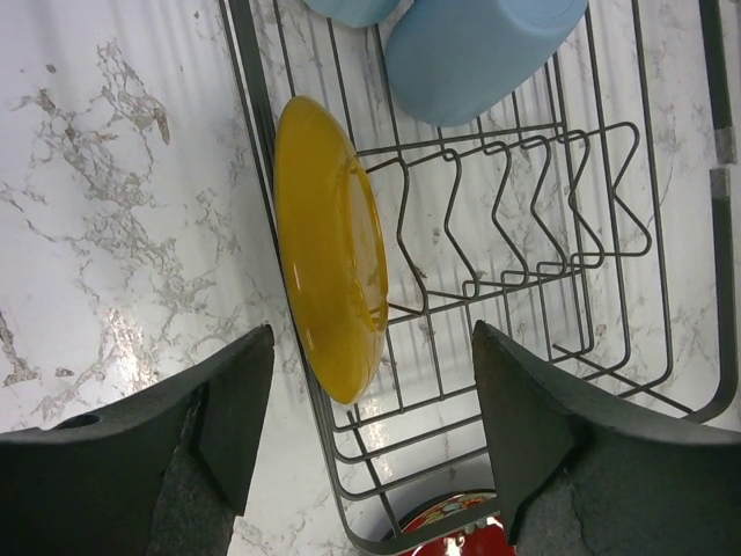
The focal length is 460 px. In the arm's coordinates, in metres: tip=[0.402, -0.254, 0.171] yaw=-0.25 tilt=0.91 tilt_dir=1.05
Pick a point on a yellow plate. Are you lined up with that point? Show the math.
Yellow plate: pixel (332, 255)
Spot straight below the gripper: (348, 326)
Offset right in the image ≈ -0.007 m
Offset up in the image ≈ 0.027 m
Image right, in the arm's axes = (cos(yaw), sin(yaw)) = (cos(-0.25), sin(-0.25)) = (0.969, -0.247)
Image up, in the arm's axes = (-sin(yaw), cos(yaw)) = (0.247, 0.969)
Move = offset right × image right + offset up × image up = -0.007 × (0.969, -0.247) + 0.027 × (0.247, 0.969) = (0.000, 0.028) m
Target = tip + move = (0.402, -0.254) + (0.000, 0.028) = (0.402, -0.226) m
Distance to move = √(0.000² + 0.028²) = 0.028 m
Lined up (within 0.02 m)? 0.028 ≥ 0.02, so no
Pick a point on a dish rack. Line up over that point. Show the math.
Dish rack: pixel (559, 254)
Spot straight below the gripper: (348, 326)
Offset right in the image ≈ 0.207 m
Offset up in the image ≈ 0.033 m
Image right, in the arm's axes = (cos(yaw), sin(yaw)) = (cos(-0.25), sin(-0.25)) = (0.969, -0.247)
Image up, in the arm's axes = (-sin(yaw), cos(yaw)) = (0.247, 0.969)
Move = offset right × image right + offset up × image up = 0.207 × (0.969, -0.247) + 0.033 × (0.247, 0.969) = (0.209, -0.019) m
Target = tip + move = (0.402, -0.254) + (0.209, -0.019) = (0.611, -0.273) m
Distance to move = √(0.209² + (-0.019)²) = 0.210 m
Lined up to begin with (within 0.02 m)? 0.210 ≥ 0.02, so no
